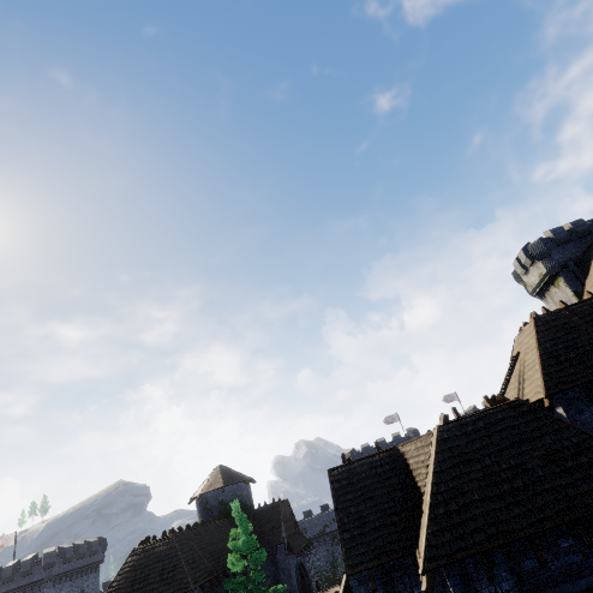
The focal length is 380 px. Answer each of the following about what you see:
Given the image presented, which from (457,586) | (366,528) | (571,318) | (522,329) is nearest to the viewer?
(457,586)

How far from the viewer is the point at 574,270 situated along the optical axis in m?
35.2

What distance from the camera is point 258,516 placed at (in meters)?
38.3

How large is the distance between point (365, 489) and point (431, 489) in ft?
13.2

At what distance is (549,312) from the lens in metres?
16.6

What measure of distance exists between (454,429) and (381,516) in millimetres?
4267

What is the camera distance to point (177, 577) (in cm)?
2600

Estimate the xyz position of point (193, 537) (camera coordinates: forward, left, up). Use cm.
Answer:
(3030, 740, -1768)

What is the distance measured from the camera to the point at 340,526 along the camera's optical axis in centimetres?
1458

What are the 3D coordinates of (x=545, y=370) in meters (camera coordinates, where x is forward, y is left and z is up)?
(14.47, -9.70, -2.83)

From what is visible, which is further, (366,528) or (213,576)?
(213,576)

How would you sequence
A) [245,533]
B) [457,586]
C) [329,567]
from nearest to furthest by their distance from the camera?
[457,586], [245,533], [329,567]

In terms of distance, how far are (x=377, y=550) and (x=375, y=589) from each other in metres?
1.05

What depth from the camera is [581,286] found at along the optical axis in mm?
34820

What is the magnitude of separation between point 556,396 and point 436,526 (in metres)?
6.93

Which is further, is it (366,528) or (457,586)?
(366,528)

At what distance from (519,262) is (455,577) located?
38153 mm

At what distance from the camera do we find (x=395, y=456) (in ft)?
51.9

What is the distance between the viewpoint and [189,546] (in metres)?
28.8

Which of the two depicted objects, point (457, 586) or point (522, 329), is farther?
point (522, 329)

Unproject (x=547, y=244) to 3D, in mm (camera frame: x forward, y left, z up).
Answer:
(36693, -25393, 5290)

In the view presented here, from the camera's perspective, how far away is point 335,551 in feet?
193

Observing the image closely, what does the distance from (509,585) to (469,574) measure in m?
0.95
